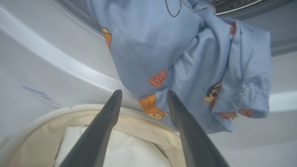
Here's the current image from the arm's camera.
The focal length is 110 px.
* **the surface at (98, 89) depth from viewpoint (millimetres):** 193
